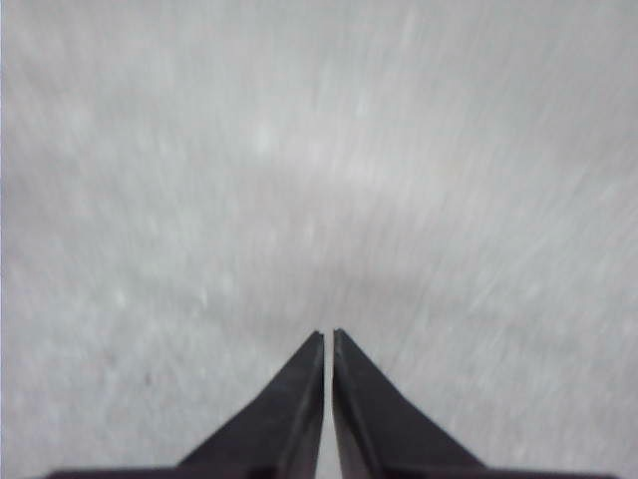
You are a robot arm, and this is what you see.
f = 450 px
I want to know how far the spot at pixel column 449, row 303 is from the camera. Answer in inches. The spot at pixel column 449, row 303 appears at a camera distance of 12.4in.
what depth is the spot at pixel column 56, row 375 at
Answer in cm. Relative to the camera, the spot at pixel column 56, row 375 sits at a depth of 27.3cm.
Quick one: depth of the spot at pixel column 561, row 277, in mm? In this image, the depth of the spot at pixel column 561, row 277 is roughly 333mm.
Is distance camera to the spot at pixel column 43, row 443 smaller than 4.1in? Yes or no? no
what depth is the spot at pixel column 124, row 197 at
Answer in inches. In camera coordinates, the spot at pixel column 124, row 197 has a depth of 12.7in.
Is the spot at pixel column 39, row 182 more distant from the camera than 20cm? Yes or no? yes
